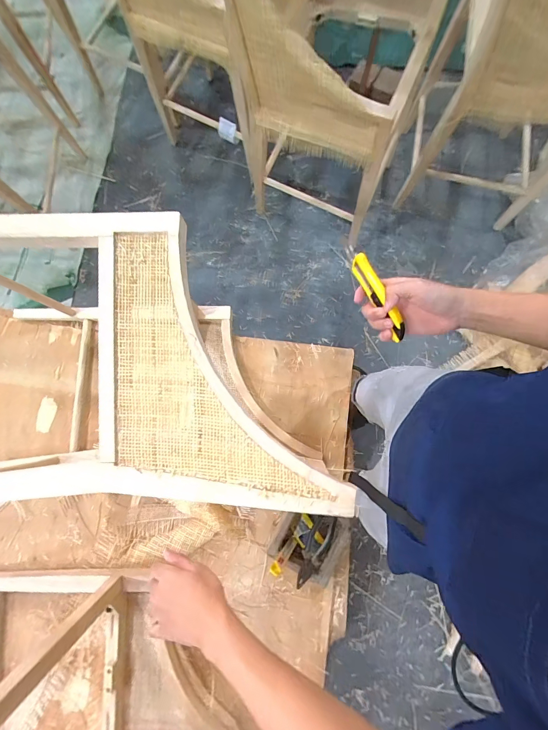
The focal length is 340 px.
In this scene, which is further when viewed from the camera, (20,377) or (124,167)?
(124,167)

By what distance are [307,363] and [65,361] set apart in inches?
29.43

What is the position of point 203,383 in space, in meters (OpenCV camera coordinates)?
(-0.111, 0.029, 0.525)

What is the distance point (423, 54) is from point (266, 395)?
1.137 m

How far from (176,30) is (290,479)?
4.379ft

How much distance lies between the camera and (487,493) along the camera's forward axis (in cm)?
29.5

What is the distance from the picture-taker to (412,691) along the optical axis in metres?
1.211

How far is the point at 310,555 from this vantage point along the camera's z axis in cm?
84.8

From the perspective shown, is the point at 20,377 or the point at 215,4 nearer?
the point at 215,4

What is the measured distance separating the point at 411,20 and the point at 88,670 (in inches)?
81.84

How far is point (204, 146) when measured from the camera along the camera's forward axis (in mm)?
1583

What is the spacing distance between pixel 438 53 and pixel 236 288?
1.186 metres

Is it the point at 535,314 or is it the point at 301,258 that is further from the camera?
the point at 301,258

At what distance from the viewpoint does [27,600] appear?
907mm

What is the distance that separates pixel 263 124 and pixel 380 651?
6.167 feet

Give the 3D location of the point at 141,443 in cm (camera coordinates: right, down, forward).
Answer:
(-20.8, 12.4, 53.1)

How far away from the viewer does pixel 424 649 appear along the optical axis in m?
1.232

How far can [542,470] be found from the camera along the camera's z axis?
232mm

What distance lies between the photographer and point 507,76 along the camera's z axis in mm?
957

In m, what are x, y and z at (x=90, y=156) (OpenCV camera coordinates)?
(-0.916, -1.041, 1.676)

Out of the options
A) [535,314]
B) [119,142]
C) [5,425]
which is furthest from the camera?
[119,142]

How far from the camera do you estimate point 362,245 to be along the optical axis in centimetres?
148.3

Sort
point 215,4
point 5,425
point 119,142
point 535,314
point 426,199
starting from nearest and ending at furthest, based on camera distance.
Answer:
point 535,314
point 215,4
point 5,425
point 426,199
point 119,142
